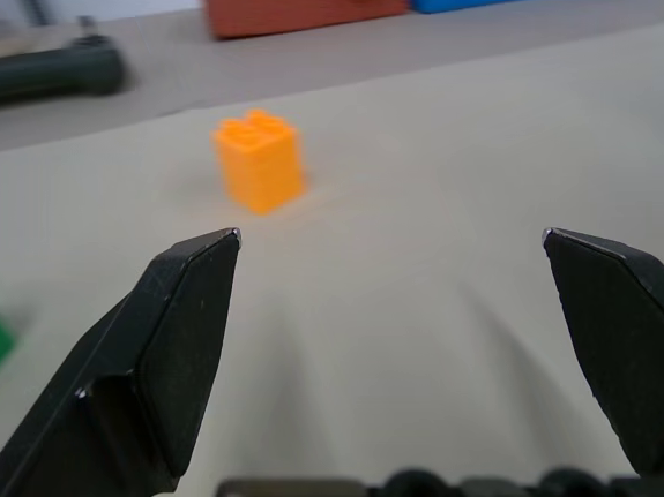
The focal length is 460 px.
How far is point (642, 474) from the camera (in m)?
0.069
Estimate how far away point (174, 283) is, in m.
0.070
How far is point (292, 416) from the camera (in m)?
0.140
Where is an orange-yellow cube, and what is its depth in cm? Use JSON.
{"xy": [258, 144], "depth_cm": 21.9}
